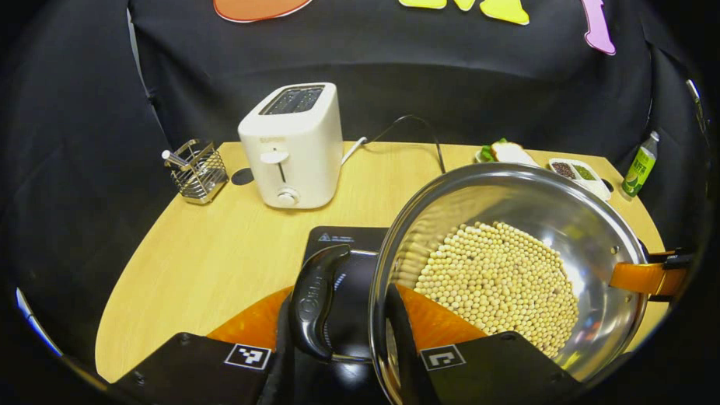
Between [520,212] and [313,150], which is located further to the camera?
[313,150]

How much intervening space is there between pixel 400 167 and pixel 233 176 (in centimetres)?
32.1

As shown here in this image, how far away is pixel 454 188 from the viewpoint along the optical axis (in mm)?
195

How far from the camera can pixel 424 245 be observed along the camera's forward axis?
0.204 m

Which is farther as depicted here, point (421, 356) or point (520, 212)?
point (520, 212)

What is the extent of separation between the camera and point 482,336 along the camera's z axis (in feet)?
0.275

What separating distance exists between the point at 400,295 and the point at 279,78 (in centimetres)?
53.5

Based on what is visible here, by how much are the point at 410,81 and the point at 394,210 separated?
327 millimetres

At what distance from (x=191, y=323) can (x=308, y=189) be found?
265mm

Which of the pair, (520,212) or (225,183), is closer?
(520,212)

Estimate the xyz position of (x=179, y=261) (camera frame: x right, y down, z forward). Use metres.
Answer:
(-0.262, 0.106, 0.285)

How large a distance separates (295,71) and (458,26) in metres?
0.375

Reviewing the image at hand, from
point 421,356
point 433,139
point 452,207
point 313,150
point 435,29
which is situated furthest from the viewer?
point 433,139

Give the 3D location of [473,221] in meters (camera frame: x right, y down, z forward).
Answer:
(0.111, 0.023, 0.225)

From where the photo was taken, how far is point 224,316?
0.234 m

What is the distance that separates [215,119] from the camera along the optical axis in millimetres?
534

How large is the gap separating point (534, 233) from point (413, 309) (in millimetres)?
192

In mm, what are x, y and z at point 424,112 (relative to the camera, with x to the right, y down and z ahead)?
(150, -230, 516)

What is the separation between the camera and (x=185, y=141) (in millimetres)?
581

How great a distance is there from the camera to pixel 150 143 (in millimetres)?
472

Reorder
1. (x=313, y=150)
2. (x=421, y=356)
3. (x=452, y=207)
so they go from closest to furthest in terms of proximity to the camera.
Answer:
(x=421, y=356) < (x=452, y=207) < (x=313, y=150)

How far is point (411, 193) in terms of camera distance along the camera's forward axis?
1.283ft

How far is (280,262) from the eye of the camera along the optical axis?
0.974 feet
